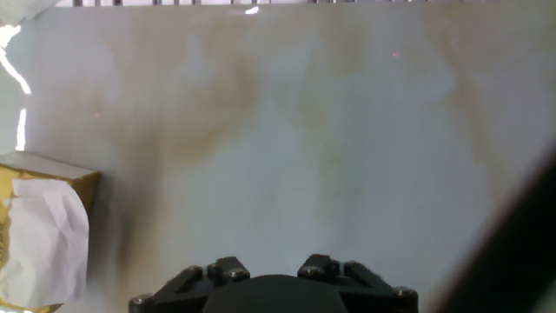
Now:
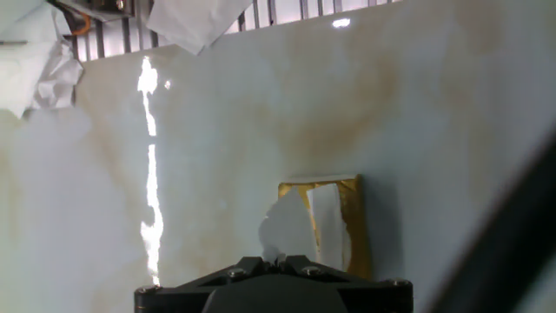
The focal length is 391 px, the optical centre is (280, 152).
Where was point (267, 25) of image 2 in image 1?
[110, 5]
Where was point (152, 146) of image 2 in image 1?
out of view
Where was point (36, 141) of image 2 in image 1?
out of view
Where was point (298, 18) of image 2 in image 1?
[149, 3]
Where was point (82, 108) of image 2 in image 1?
out of view
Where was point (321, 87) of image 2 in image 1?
[171, 87]
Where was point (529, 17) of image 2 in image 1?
[387, 43]
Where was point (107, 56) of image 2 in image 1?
out of view
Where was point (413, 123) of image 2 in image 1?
[268, 138]
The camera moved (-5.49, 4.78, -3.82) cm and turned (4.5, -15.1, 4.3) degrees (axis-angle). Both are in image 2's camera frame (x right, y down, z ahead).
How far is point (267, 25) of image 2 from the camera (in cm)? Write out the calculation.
In image 1: (110, 5)
Lens distortion: small
Corrected for the turn = (110, 5) rotated by (-4.5, 15.1, -4.3) degrees = (217, 57)
Shift in x = 217 − 267 = -50 px
Pixels from centre = 217 − 280 = -63 px
Depth = (focal length × move right − pixels from centre × move ahead) ÷ shift = (391 × (-5.49) − (-63) × (-3.82)) ÷ (-50) = (-2146.59 − 240.66) ÷ (-50) = -2387.25 ÷ (-50) = 47.7 cm
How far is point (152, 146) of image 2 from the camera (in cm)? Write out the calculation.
In image 1: out of view, so can't triangulate
Depth ≈ 51.7 cm
